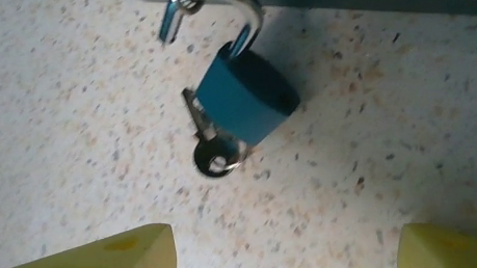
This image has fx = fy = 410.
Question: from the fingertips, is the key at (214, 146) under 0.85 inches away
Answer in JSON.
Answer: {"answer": false}

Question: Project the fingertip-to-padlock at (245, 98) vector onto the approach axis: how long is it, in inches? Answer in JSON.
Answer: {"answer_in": 0.9}

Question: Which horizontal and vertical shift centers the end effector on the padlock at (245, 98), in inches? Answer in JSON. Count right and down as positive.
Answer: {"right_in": -0.4, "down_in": -1.0}

